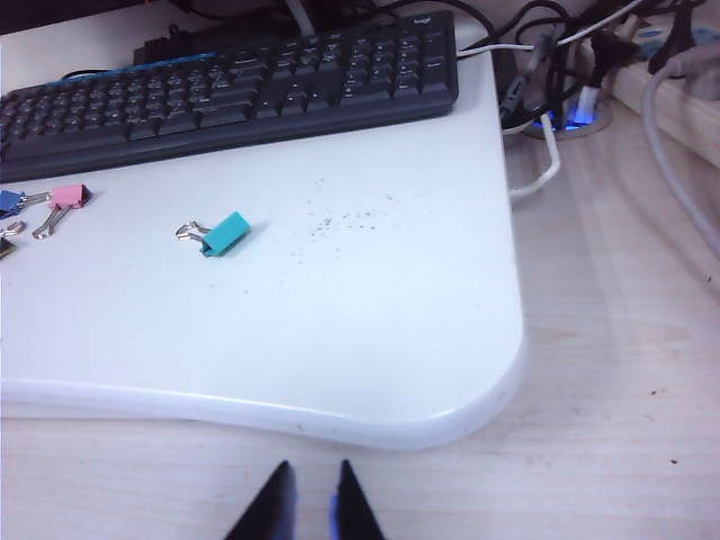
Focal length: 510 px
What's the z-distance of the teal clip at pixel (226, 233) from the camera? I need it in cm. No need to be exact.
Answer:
28
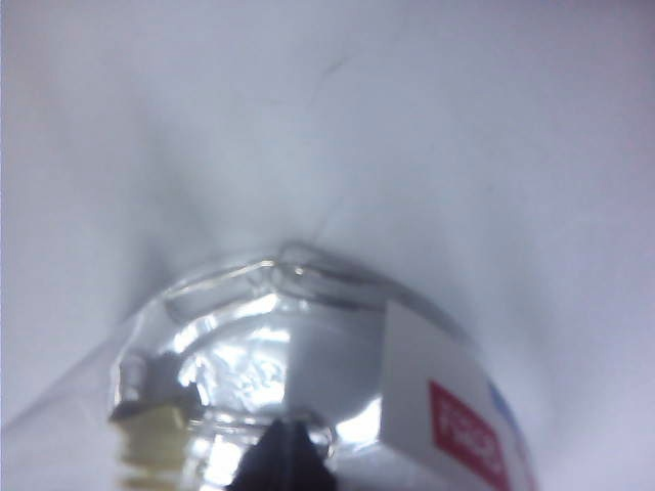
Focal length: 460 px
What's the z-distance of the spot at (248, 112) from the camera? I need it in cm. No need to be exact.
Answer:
7
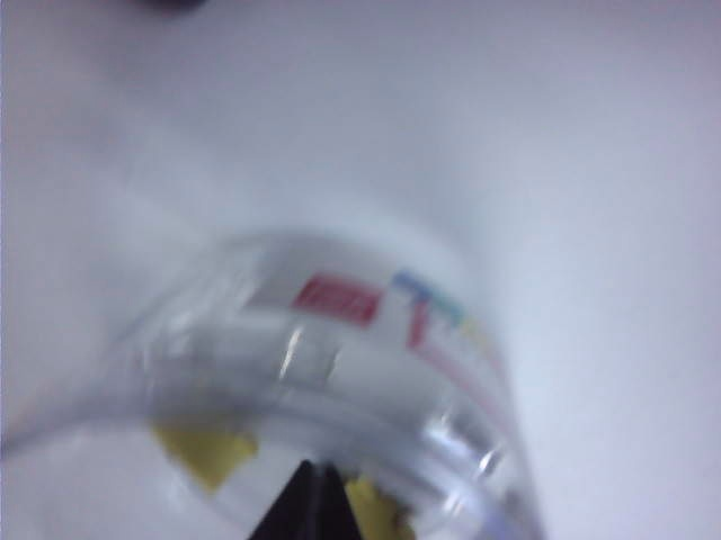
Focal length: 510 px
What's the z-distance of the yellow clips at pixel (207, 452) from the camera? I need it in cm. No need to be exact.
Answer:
13
